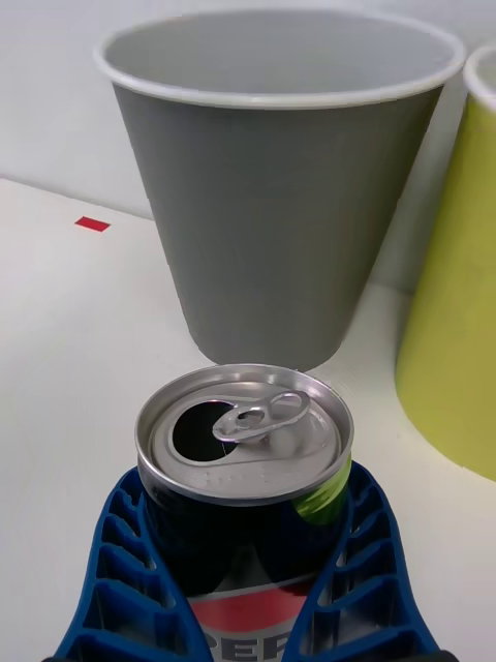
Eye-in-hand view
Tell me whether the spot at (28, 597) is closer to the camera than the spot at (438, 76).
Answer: No
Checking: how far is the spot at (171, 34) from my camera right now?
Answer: 11.1 inches
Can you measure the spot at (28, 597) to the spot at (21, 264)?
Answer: 13.7 inches
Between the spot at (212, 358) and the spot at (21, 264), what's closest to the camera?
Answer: The spot at (212, 358)
